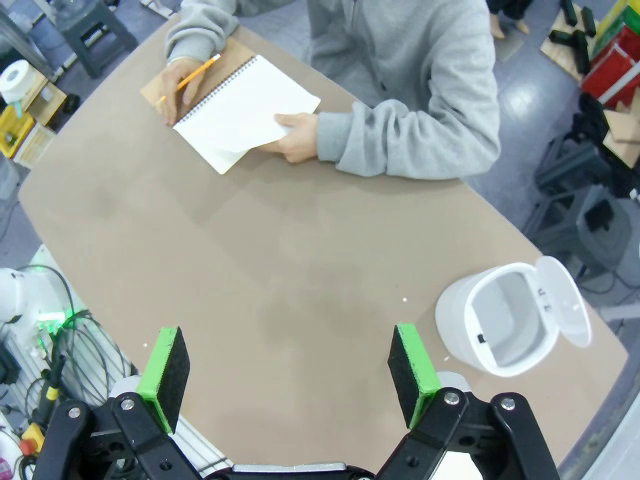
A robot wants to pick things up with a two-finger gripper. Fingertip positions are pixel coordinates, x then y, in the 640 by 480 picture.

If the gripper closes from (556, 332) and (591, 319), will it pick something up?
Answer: Yes

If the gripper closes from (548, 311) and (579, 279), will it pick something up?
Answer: Yes

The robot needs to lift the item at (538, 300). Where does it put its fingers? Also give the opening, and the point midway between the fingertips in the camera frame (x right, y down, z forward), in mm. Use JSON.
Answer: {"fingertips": [[469, 267], [483, 296]], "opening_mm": 42, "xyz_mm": [200, 43, 436]}

